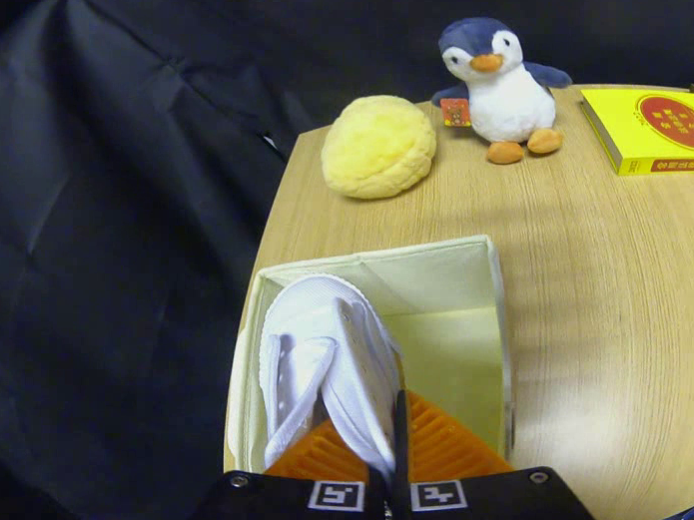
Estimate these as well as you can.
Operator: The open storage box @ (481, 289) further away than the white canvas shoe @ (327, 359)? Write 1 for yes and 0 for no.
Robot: 1
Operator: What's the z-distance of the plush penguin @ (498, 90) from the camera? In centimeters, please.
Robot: approx. 31.5 centimeters
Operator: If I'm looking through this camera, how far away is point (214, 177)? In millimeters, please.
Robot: approx. 805 millimeters
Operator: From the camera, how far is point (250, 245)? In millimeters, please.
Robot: approx. 935 millimeters
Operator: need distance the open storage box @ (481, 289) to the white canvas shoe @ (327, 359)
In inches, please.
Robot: approx. 7.3 inches
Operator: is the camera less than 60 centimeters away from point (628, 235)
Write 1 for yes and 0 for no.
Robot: 1
